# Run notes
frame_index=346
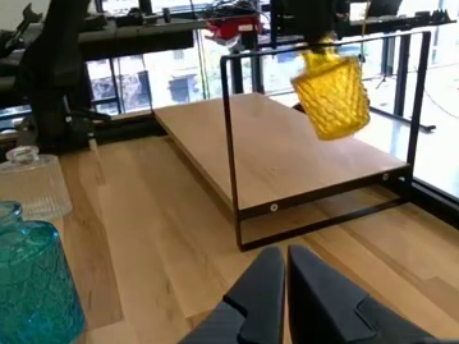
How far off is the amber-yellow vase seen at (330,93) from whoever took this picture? 429 millimeters
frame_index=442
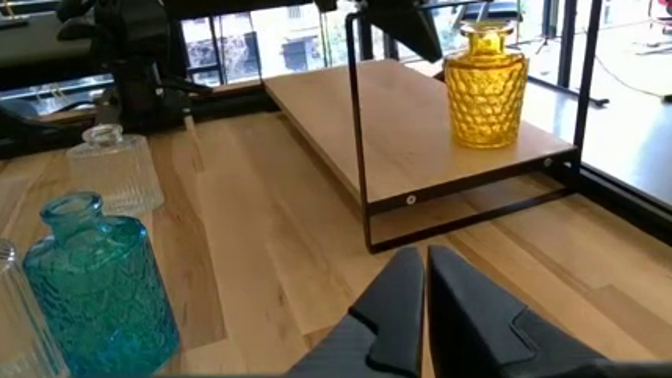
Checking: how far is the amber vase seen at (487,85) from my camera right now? 433 millimeters
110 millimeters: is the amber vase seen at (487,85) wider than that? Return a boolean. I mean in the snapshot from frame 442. false
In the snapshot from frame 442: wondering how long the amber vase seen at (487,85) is 108 millimeters
